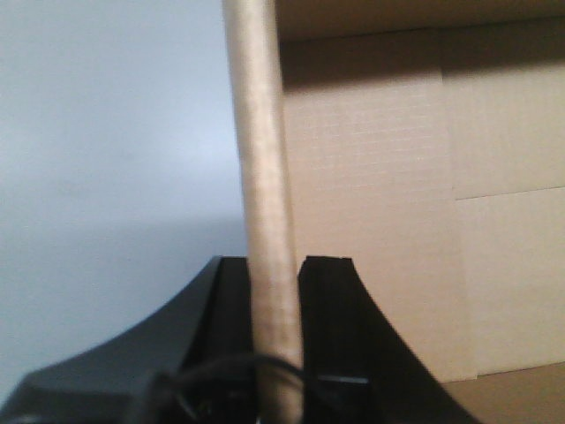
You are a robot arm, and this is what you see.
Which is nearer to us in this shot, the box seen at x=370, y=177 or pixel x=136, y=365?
pixel x=136, y=365

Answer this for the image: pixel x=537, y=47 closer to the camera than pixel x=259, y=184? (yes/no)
no

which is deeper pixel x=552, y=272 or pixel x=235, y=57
pixel x=552, y=272

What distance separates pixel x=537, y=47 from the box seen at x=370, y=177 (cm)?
16.2

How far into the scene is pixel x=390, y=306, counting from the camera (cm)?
30.4

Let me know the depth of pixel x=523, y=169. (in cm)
32.1

